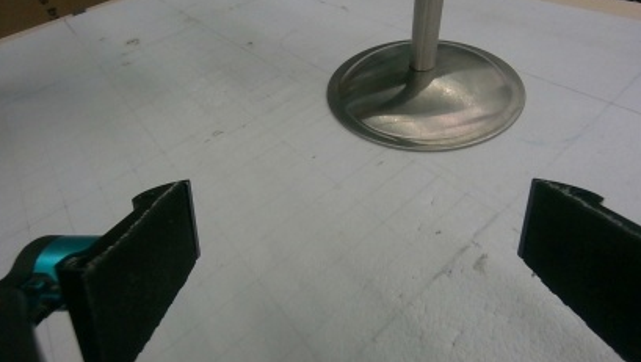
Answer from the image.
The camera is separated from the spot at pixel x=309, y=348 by 150 millimetres.
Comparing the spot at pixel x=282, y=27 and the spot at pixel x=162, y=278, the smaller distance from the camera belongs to the spot at pixel x=162, y=278.
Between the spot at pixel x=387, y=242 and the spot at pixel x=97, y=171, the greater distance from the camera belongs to the spot at pixel x=97, y=171.
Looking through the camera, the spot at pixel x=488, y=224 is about 179 millimetres away.
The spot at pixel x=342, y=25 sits 359 millimetres from the camera.
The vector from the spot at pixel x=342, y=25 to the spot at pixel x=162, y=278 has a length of 345 millimetres.
